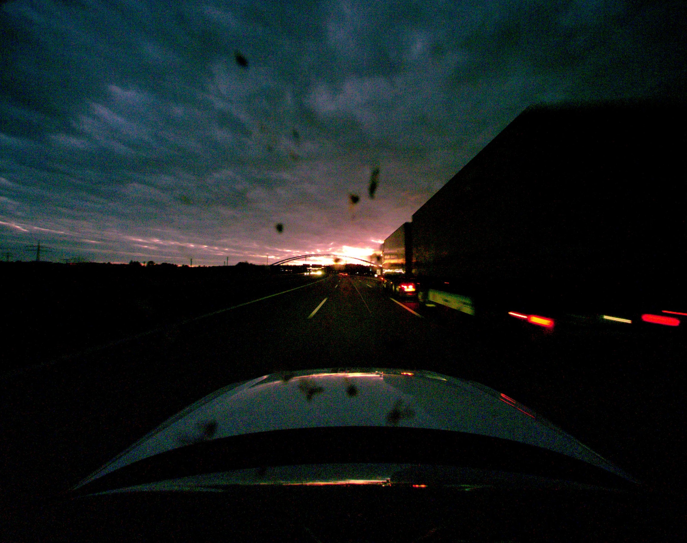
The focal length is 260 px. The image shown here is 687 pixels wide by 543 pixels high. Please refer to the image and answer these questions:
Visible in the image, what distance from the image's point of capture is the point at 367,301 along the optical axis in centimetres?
1306

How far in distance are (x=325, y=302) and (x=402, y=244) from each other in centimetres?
497

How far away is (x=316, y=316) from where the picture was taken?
29.5 ft

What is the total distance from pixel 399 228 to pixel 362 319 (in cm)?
743

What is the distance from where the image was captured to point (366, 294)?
17080mm

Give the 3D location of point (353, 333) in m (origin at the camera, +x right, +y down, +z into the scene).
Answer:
(0.14, 1.56, 6.42)

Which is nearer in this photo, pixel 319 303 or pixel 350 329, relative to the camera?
pixel 350 329

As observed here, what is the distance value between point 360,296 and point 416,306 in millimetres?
5298

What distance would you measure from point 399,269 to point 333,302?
4.11 metres

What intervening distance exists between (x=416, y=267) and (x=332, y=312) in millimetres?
4587

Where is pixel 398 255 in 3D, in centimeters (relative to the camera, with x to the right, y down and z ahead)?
(282, -77, 1441)

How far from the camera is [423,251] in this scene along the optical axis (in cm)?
956

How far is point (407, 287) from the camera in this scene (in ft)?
40.6

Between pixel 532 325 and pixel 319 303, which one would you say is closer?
pixel 532 325

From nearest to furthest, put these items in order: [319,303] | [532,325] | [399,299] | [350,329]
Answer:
[532,325] < [350,329] < [319,303] < [399,299]

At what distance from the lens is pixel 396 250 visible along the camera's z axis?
49.4 feet

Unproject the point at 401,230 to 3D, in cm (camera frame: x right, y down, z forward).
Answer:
(279, -208, 1353)

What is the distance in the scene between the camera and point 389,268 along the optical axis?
17.7 m

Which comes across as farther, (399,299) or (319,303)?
(399,299)

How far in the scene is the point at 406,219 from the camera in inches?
480

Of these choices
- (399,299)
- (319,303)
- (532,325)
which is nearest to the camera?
(532,325)

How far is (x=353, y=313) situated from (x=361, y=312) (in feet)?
1.06

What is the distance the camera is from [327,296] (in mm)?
16580
